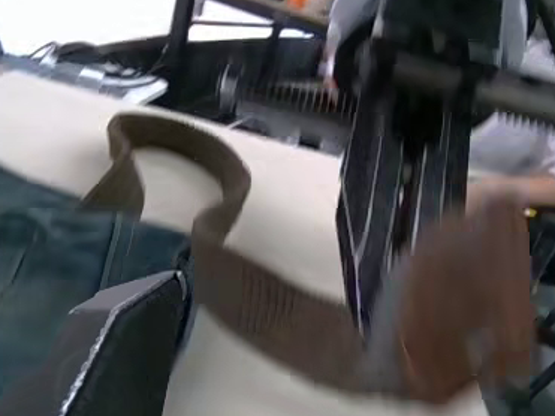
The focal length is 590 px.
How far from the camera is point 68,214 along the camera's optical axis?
331 mm

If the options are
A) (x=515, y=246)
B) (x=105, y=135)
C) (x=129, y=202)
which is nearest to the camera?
(x=515, y=246)

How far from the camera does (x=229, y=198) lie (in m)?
0.423

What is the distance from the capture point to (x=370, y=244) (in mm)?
146

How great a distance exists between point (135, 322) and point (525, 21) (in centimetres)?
14.5

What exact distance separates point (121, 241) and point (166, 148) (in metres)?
0.214

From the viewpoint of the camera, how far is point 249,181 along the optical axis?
17.99 inches

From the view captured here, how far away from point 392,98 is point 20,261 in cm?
21.1

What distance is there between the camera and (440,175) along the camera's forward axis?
14.9cm

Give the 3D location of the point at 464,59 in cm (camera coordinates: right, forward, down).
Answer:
(5.0, 15.7, -4.0)

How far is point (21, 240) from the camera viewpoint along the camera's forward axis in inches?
12.09

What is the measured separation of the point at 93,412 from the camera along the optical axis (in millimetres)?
65

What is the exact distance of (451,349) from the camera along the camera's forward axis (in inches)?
4.41

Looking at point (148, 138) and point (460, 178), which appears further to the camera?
point (148, 138)

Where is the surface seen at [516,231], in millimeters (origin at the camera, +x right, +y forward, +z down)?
(46, 109, 4)

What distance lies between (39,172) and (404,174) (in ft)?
1.099

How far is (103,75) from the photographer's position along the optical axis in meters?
1.139

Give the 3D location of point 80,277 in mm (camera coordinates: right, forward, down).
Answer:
(-94, 289, 33)

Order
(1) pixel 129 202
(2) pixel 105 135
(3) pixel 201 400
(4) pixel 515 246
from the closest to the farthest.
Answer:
(4) pixel 515 246
(3) pixel 201 400
(1) pixel 129 202
(2) pixel 105 135

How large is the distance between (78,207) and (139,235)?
4.6 cm

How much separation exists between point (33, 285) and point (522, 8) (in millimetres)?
232
